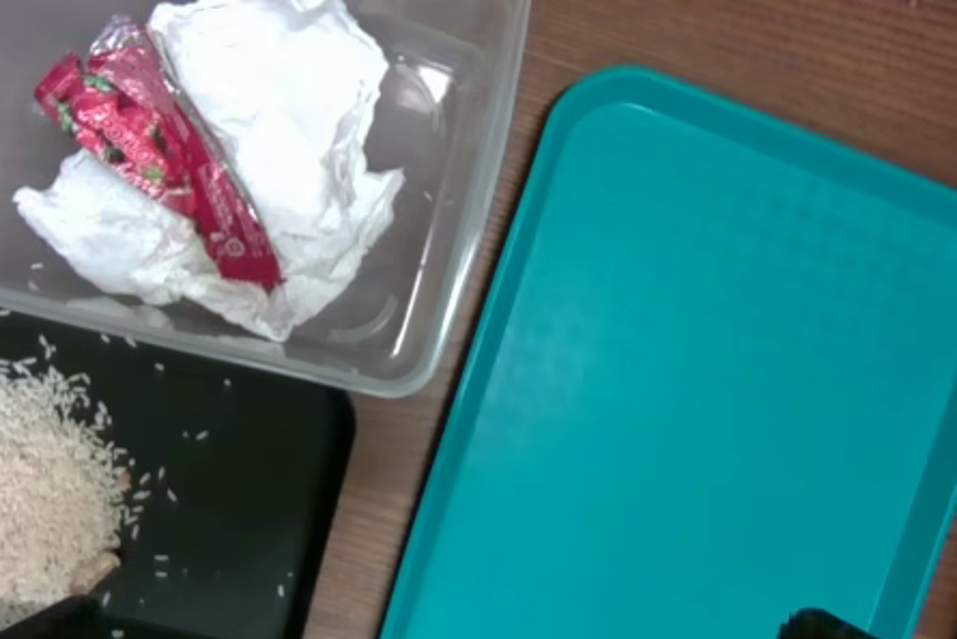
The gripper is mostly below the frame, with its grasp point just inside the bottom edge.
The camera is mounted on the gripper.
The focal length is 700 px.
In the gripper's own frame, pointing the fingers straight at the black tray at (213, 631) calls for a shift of 12.6 centimetres to the left and 21.0 centimetres down.
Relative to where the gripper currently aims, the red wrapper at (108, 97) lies 15.4 centimetres to the left and 5.2 centimetres up.
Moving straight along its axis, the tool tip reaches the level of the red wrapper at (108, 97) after 27.1 centimetres.
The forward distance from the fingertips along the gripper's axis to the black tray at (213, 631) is 20.9 centimetres.
